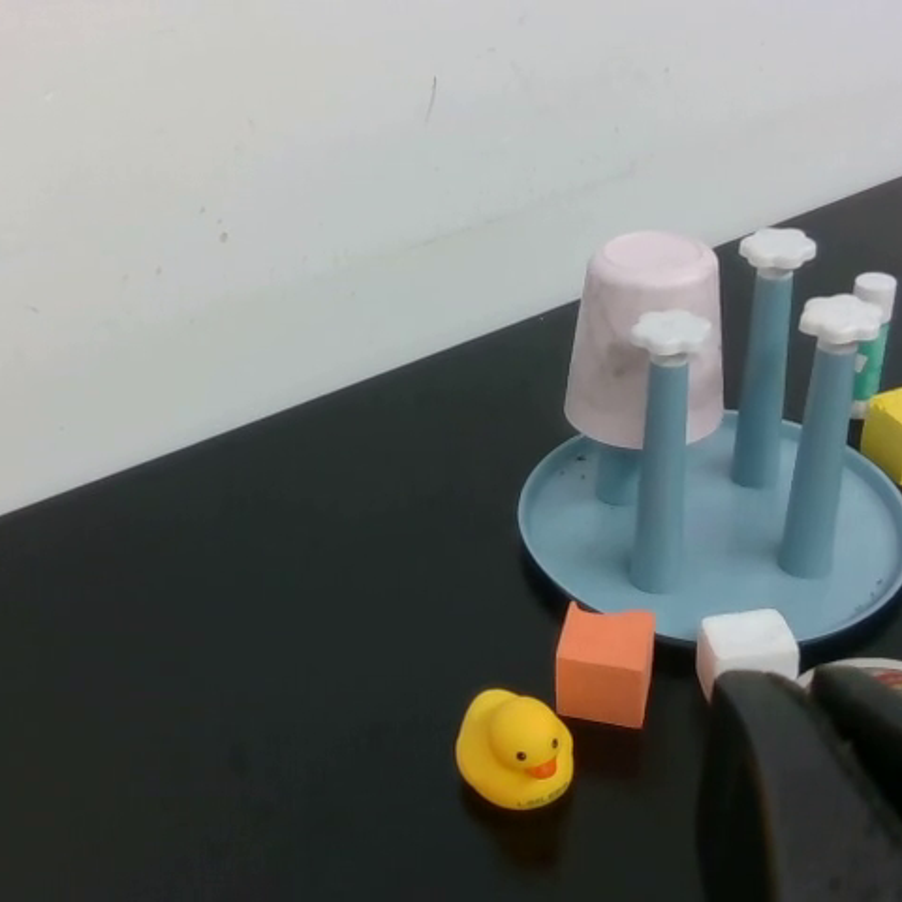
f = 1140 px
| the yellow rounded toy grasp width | 44 millimeters. |
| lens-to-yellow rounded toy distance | 424 millimeters. |
